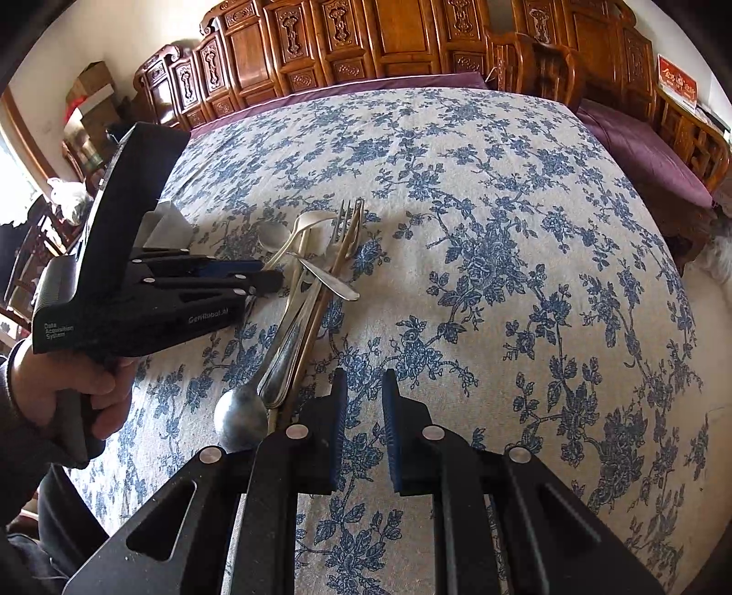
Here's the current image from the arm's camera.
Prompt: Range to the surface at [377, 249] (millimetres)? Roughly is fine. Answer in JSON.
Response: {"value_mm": 221}

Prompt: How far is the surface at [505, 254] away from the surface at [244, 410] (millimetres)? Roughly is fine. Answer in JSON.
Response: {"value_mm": 216}

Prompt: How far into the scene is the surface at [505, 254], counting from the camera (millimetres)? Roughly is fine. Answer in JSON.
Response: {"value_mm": 195}

